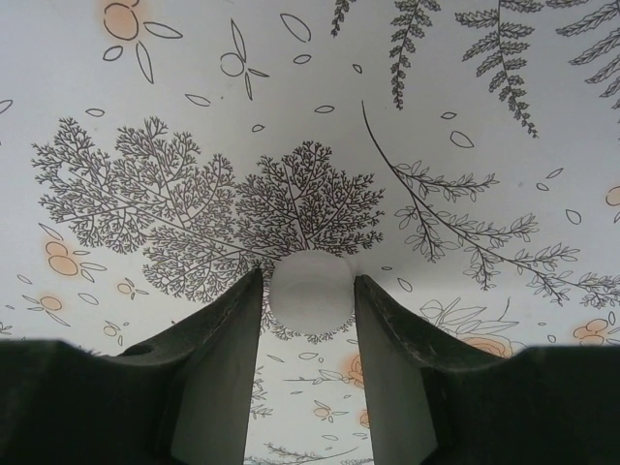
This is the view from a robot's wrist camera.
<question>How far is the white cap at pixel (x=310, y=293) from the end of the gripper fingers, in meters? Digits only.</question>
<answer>0.009</answer>
